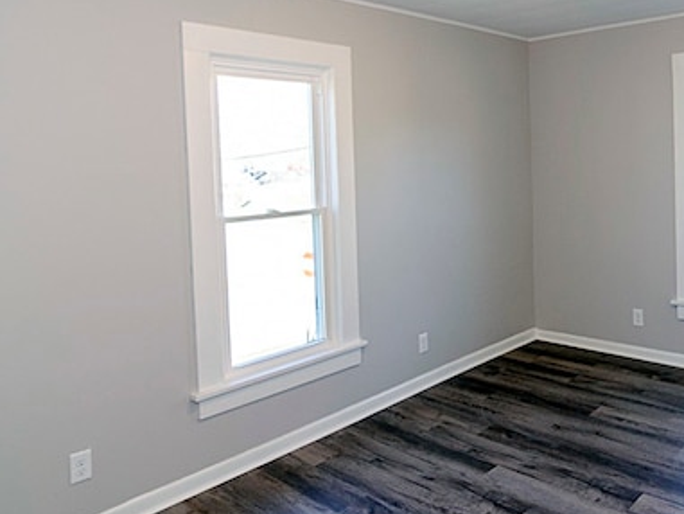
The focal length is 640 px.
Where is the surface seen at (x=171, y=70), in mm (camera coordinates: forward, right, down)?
(2936, -752, -837)

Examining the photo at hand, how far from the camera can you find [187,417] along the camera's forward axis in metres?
3.16

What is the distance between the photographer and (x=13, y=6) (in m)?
2.52

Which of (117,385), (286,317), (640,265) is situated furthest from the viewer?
(640,265)

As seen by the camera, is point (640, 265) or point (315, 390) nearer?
point (315, 390)

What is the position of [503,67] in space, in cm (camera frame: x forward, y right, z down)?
(462, 122, -143)

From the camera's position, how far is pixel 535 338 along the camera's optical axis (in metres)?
5.14

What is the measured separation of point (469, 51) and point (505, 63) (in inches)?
17.7

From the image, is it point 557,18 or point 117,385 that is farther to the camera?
point 557,18

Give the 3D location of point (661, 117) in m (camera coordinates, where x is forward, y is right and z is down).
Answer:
(4.12, 2.21, -0.95)

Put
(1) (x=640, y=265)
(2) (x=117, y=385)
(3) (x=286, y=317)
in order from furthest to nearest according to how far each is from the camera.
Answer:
1. (1) (x=640, y=265)
2. (3) (x=286, y=317)
3. (2) (x=117, y=385)

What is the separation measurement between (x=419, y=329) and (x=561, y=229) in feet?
4.98

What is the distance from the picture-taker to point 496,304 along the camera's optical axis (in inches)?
189

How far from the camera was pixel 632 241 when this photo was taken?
14.5 ft

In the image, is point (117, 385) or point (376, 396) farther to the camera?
point (376, 396)

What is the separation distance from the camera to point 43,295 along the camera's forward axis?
2700mm

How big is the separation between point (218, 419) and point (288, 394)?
0.41 m

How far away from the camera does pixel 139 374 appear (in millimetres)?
2983

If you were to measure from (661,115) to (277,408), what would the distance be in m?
3.12

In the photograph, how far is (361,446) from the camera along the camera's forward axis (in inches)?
140

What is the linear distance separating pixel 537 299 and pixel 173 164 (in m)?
3.26

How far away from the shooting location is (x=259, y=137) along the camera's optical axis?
132 inches

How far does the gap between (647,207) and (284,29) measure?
110 inches
